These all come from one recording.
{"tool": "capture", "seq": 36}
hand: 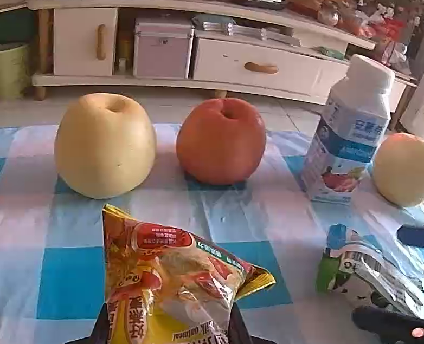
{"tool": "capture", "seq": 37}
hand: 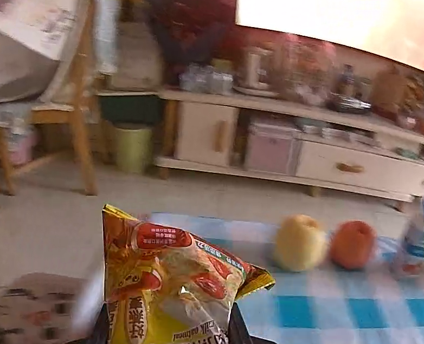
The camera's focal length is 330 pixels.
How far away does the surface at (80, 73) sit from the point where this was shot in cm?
120.6 cm
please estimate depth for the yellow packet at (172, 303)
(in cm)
9.7 cm
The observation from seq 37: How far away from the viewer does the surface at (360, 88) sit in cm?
163.3 cm
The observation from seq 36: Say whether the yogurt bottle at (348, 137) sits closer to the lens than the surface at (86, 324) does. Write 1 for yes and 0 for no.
0
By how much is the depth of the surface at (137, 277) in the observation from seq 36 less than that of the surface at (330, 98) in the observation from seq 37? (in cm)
141.0 cm
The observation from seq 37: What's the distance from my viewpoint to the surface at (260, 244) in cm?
51.2 cm
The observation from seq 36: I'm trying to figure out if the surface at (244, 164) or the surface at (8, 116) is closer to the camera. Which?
The surface at (244, 164)
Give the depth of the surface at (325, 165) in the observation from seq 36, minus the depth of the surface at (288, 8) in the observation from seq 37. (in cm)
-120.6 cm
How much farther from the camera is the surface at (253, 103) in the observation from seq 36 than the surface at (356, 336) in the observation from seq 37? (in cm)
112.1 cm
